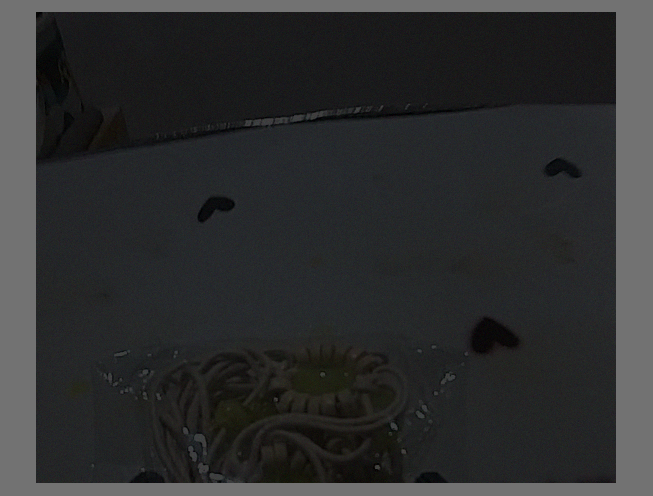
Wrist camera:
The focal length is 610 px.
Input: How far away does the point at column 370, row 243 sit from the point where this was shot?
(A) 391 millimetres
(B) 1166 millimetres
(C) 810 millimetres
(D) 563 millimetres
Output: (A)
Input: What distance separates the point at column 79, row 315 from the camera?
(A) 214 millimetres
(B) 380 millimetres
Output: (B)
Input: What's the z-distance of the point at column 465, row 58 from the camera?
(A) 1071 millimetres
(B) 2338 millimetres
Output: (A)
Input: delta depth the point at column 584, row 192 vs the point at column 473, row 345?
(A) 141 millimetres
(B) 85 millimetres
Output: (B)
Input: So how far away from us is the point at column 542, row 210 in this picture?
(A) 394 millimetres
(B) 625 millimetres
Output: (A)
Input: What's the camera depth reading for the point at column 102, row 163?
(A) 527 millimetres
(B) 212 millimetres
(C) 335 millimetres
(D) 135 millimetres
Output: (A)
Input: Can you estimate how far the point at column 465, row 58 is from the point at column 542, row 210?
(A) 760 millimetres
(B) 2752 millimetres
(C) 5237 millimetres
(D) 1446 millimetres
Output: (A)
